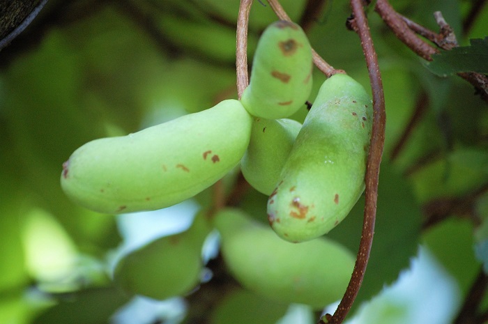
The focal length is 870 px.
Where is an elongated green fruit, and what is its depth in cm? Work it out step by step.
Pixel: (158, 161)
Endpoints: (65, 191), (250, 130)
Span in the image = √((250 - 65)² + (191 - 130)²) = 195 px
True span ≈ 8.8 cm
Depth = focal length · true span / span in the image = 870 · 8.8 / 195 = 39.3 cm
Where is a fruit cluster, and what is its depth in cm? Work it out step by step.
Pixel: (268, 165)
Endpoints: (81, 205), (370, 132)
Span in the image = √((370 - 81)² + (205 - 132)²) = 298 px
True span ≈ 13.6 cm
Depth = focal length · true span / span in the image = 870 · 13.6 / 298 = 39.7 cm
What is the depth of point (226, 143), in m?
0.396
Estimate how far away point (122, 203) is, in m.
0.391
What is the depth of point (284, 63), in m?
0.367
